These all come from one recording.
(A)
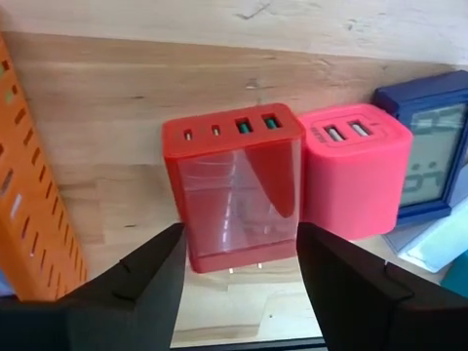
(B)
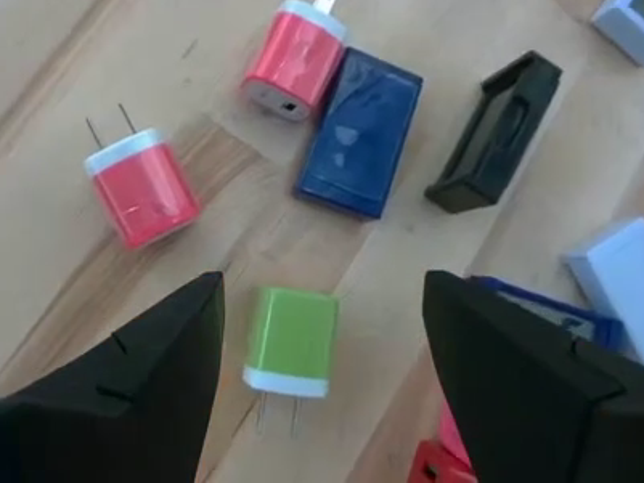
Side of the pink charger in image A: right.
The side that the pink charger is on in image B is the left.
